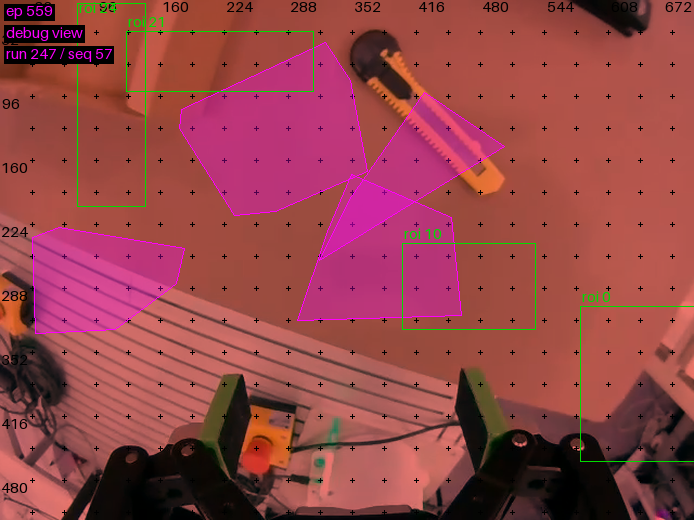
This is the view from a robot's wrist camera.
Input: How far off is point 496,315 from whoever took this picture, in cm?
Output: 31.5 cm
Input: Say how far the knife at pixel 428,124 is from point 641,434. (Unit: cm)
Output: 216.4 cm
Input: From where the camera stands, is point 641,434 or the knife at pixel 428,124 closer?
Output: The knife at pixel 428,124
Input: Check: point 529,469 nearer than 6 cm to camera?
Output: Nope
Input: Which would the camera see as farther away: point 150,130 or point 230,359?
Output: Point 230,359
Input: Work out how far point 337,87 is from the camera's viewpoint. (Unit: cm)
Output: 26.1 cm
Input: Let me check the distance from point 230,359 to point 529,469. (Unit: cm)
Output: 48.1 cm
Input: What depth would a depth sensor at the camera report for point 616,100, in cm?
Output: 24.2 cm
